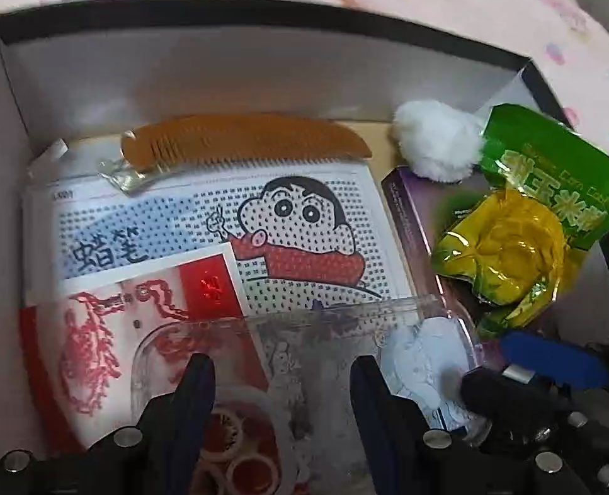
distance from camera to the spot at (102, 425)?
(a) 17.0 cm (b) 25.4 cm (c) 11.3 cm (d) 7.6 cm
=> (c) 11.3 cm
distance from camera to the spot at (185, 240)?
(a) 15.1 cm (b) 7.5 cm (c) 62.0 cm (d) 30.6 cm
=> (a) 15.1 cm
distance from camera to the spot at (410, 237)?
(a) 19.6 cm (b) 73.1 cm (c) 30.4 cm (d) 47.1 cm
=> (a) 19.6 cm
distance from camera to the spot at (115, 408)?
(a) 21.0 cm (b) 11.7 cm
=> (b) 11.7 cm
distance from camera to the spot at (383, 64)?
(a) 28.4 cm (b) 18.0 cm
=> (b) 18.0 cm
